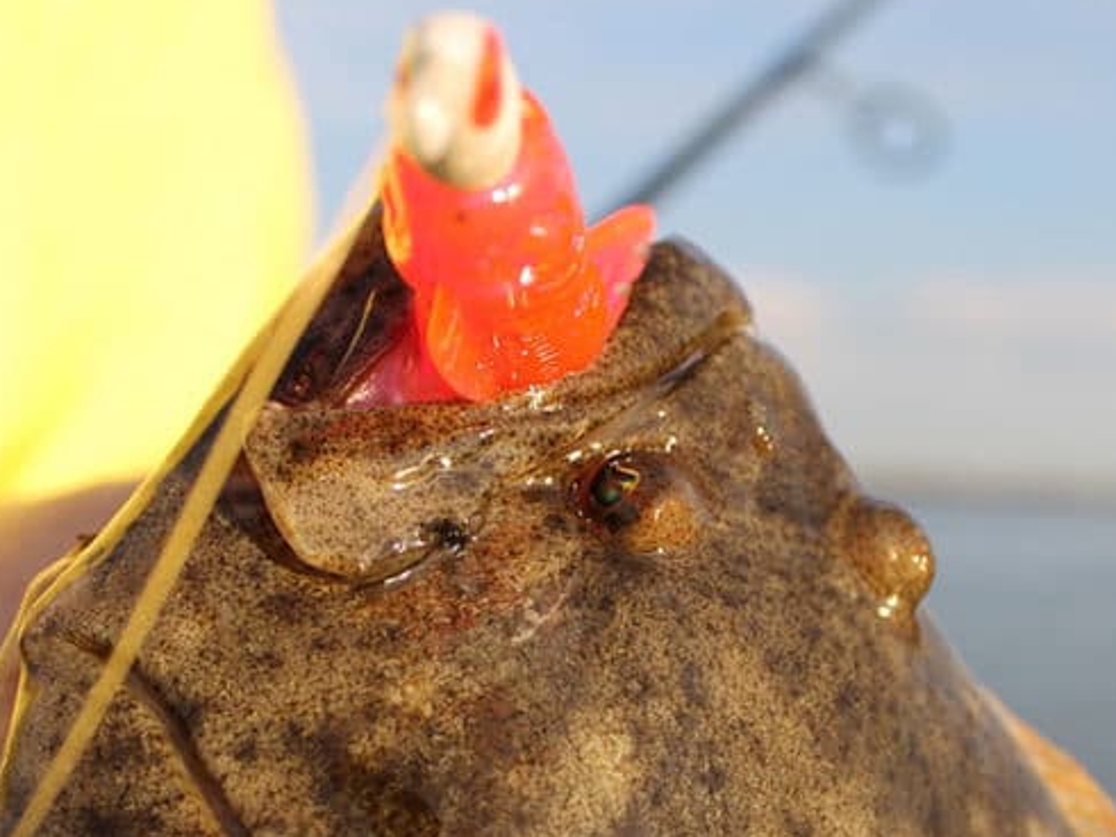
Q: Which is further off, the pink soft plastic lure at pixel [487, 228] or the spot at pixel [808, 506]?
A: The spot at pixel [808, 506]
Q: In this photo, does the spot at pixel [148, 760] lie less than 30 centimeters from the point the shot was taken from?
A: Yes
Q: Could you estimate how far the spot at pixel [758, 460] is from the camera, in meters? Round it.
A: About 0.27 meters
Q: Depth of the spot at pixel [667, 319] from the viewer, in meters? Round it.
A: About 0.27 meters
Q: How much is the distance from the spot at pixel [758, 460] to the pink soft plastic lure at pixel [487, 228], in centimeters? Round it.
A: About 5 centimeters
